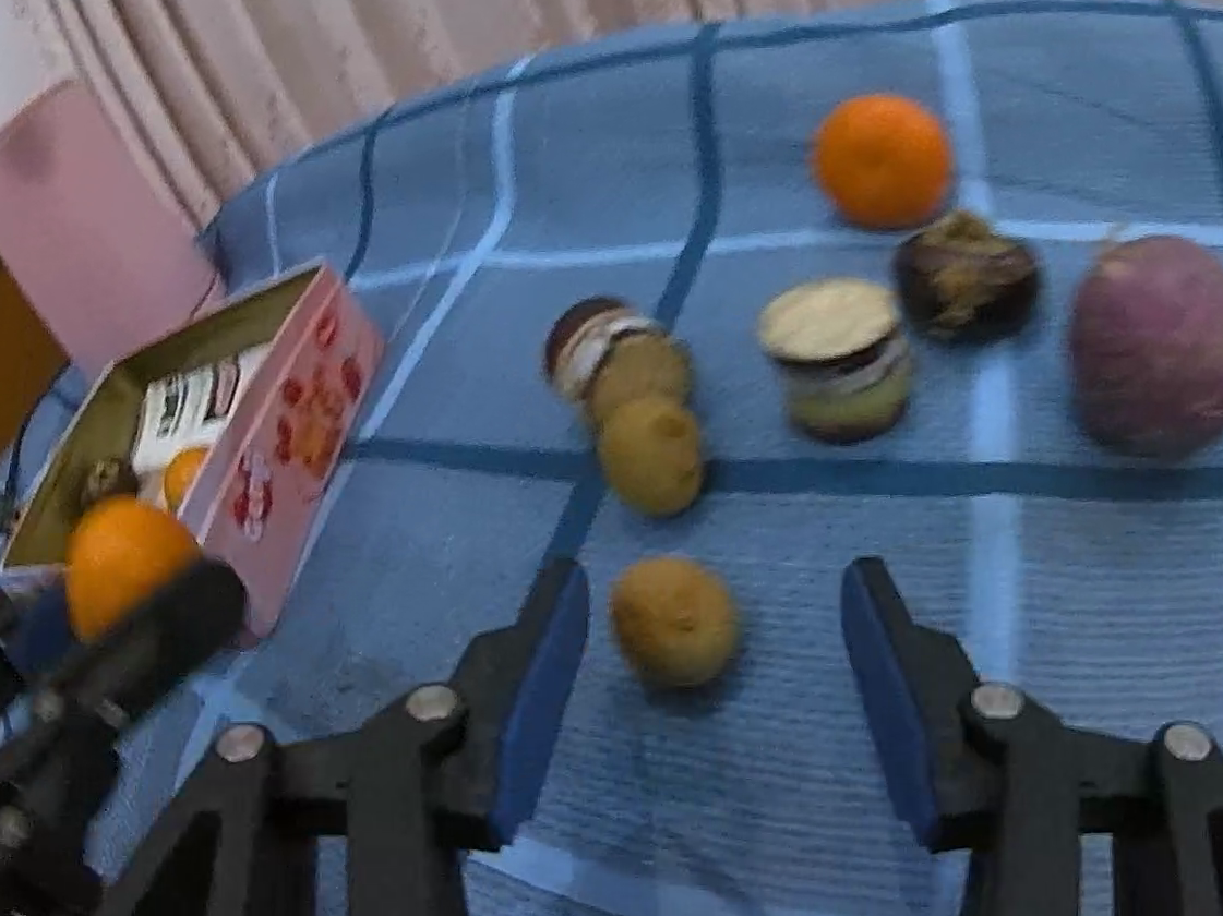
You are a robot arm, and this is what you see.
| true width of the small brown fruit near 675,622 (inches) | 1 |
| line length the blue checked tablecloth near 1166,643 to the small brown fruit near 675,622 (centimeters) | 10 |
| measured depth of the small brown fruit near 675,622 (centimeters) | 12 |
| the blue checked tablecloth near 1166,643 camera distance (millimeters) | 107 |
